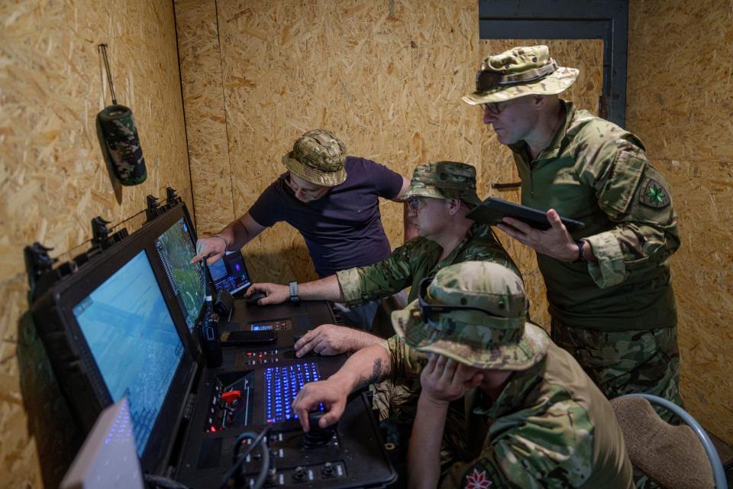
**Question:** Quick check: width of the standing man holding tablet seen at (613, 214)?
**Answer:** ~0.43 m

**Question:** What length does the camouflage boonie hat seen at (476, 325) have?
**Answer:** ~0.31 m

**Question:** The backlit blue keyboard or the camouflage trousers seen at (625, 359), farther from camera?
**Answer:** the camouflage trousers

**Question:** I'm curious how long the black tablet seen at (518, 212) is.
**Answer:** ~0.30 m

